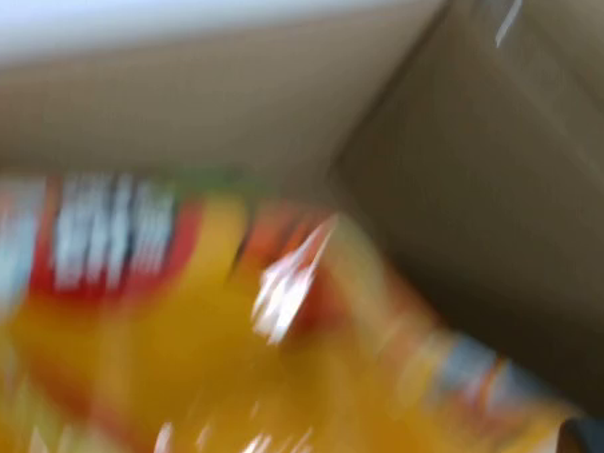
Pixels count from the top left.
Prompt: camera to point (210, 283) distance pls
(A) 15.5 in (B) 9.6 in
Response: B

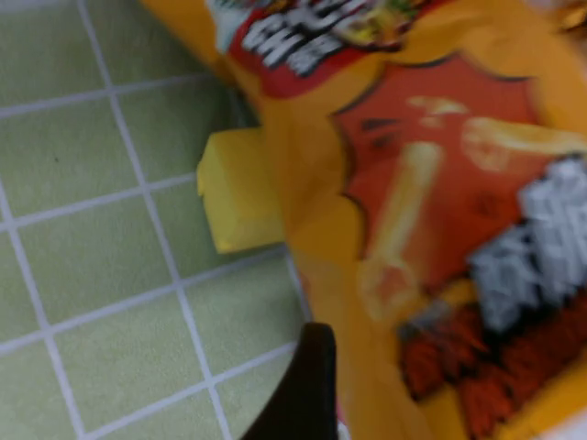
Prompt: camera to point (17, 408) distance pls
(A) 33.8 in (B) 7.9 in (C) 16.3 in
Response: B

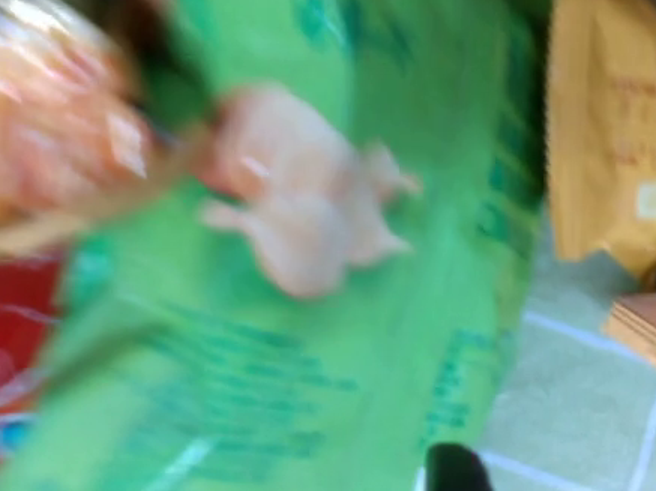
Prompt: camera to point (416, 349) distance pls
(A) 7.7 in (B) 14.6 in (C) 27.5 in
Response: A

